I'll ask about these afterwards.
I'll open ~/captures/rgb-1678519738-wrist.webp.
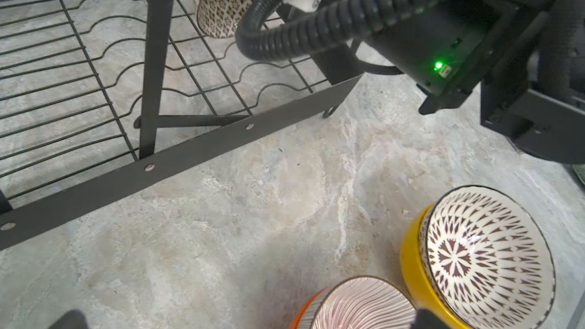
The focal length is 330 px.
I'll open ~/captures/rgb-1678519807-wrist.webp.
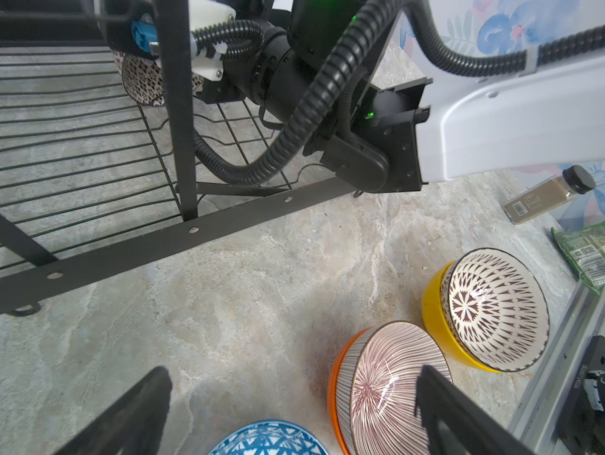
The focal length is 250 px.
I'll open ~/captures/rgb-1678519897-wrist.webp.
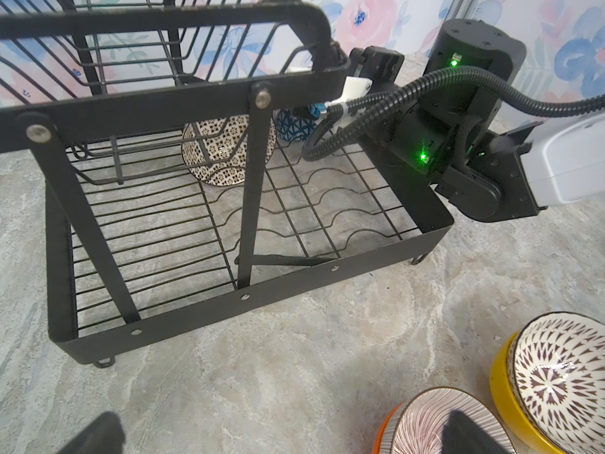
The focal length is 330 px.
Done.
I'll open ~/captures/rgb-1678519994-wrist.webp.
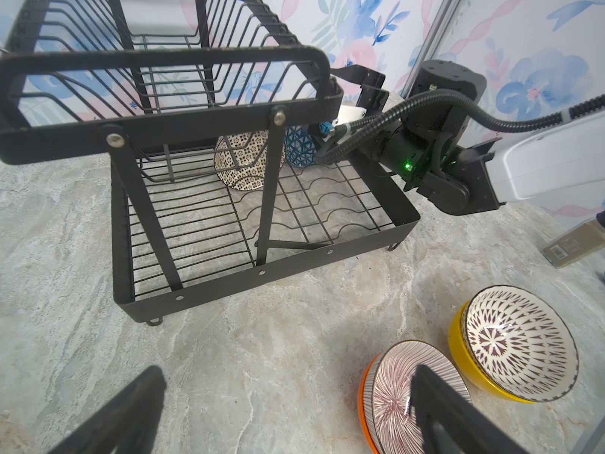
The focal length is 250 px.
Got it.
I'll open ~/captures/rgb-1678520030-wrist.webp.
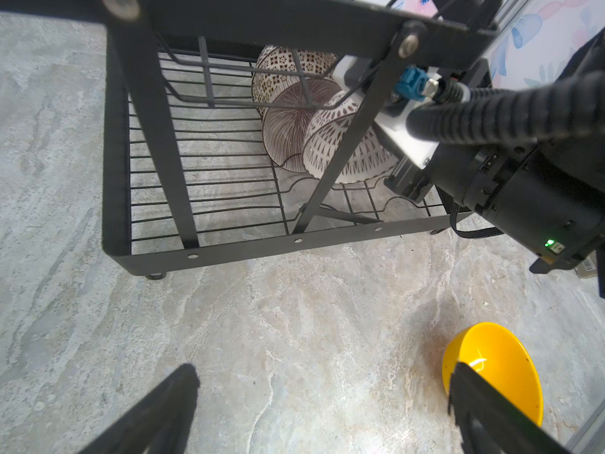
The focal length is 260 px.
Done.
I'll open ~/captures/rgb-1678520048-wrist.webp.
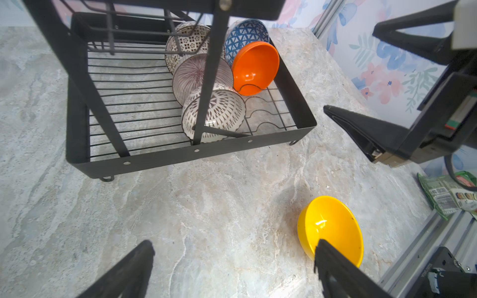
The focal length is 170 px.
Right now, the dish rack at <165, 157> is 191 mm from the gripper tips.
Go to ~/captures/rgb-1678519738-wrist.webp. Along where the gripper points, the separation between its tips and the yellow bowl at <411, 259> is 153 mm.
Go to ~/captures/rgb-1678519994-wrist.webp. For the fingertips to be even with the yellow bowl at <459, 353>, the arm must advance 146 mm.
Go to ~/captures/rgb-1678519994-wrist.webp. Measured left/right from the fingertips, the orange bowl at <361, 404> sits 74 mm to the right.
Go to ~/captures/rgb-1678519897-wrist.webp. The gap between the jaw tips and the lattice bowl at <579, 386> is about 372 mm.
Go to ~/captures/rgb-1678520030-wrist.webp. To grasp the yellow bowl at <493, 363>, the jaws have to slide right.
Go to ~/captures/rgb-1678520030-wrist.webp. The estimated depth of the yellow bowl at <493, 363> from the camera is 316 mm.
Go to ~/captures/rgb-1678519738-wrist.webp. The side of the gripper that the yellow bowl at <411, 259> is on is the right.
